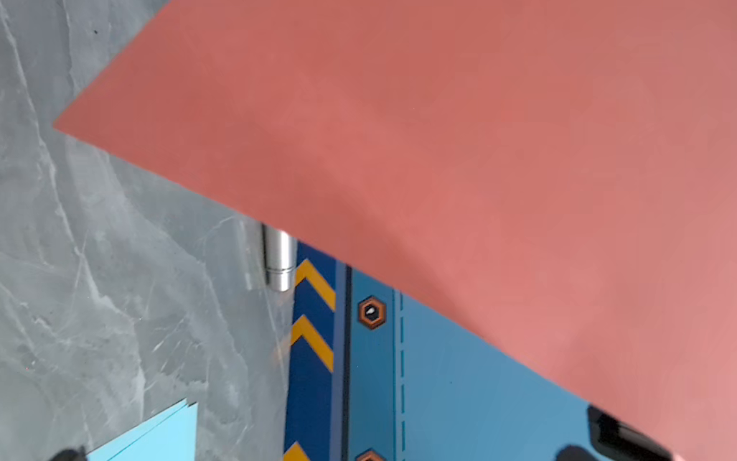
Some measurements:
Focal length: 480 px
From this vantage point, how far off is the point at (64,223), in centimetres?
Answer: 21.3 cm
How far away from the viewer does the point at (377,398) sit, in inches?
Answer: 27.7 in
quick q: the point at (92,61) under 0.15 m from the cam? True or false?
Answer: False
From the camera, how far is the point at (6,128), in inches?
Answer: 7.0 in
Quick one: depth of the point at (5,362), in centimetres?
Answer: 18.1 cm
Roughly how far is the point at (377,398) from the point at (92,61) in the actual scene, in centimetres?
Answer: 58.1 cm
